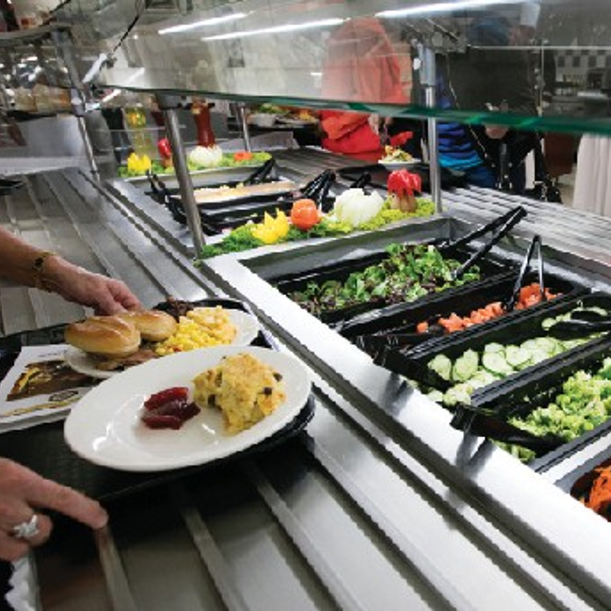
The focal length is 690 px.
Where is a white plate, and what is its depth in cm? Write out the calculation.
Pixel: (196, 437)
Endpoints: (64, 436), (309, 386)
Size in pixels = √((309 − 64)² + (436 − 386)²) = 250 px
Actual size ≈ 26.0 cm
Distance = focal length × actual size / size in pixels = 690 × 26.0 / 250 = 71.8 cm
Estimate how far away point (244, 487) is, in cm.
70.1
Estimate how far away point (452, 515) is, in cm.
64.4
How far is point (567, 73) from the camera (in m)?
0.526
